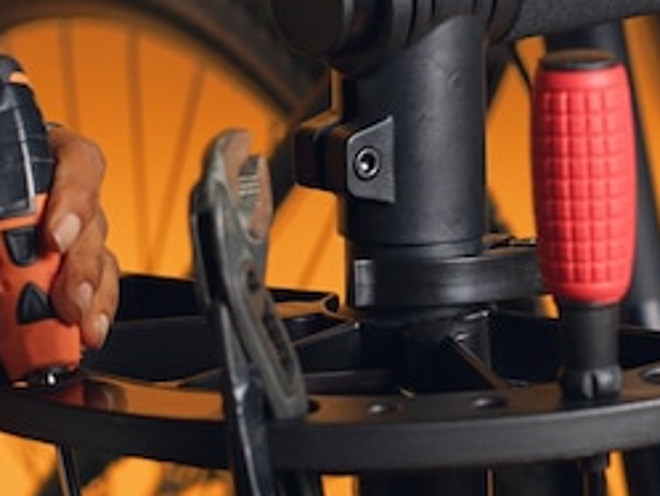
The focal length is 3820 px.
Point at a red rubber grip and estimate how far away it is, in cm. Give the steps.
Pixel: (584, 176)
Edges: (579, 51), (589, 301)
Size in the image = √((589 - 579)² + (301 - 51)²) = 250 px
True size ≈ 8.1 cm
Distance = focal length · true size / size in the image = 3820 · 8.1 / 250 = 123.8 cm
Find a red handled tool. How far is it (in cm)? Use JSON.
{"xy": [9, 213], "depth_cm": 138.6}
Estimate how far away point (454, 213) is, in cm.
135.5
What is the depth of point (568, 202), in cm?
123.6
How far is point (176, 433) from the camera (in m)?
1.242
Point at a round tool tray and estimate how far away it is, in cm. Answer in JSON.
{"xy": [361, 388], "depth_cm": 134.0}
